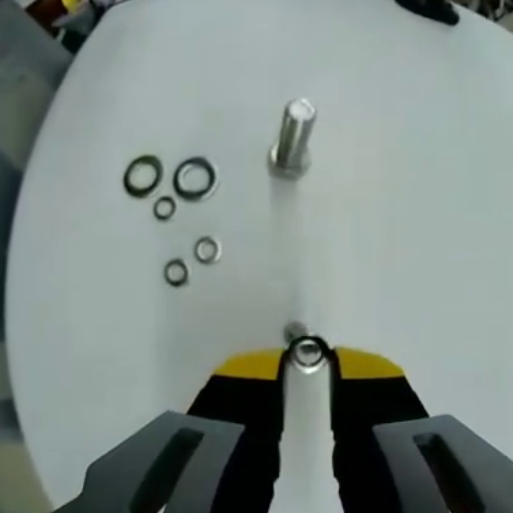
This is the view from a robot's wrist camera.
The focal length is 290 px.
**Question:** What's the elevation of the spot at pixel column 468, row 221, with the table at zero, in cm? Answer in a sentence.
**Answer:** Its height is 0.0 centimeters.

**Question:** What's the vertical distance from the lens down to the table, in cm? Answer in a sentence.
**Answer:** It's 19.6 centimeters up.

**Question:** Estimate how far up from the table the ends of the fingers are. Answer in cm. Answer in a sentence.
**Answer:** I'd estimate 6.1 centimeters.

